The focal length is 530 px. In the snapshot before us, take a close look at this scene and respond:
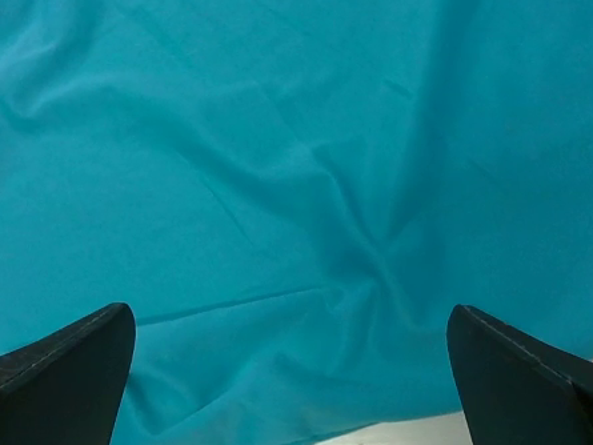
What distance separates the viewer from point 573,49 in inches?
11.39

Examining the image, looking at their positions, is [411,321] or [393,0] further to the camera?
[393,0]

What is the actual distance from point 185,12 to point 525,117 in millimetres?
227

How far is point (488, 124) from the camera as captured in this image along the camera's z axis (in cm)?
29.2

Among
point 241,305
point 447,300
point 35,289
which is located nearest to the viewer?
point 447,300

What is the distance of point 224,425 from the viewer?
0.29m

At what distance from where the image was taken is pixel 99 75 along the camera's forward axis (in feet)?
1.19

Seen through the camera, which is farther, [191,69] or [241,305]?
[191,69]

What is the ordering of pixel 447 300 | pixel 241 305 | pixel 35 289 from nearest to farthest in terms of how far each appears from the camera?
pixel 447 300 < pixel 241 305 < pixel 35 289

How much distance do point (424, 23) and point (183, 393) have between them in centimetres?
25.9

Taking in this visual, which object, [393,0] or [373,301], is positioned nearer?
[373,301]

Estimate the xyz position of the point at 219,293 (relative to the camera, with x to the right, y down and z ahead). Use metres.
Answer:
(-0.046, 0.042, 0.309)

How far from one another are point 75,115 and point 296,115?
0.517 feet

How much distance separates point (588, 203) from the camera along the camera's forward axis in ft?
0.89

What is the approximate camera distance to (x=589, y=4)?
0.958 ft

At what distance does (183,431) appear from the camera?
0.969 feet

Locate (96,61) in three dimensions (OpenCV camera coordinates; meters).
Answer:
(-0.139, -0.112, 0.366)

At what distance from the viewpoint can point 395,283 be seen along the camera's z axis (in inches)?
11.29

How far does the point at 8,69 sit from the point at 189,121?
153mm

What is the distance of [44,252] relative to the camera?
345 millimetres

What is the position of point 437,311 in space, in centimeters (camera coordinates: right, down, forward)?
(7.5, 4.7, 27.9)

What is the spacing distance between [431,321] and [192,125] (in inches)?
7.43

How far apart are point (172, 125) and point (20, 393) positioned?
271mm
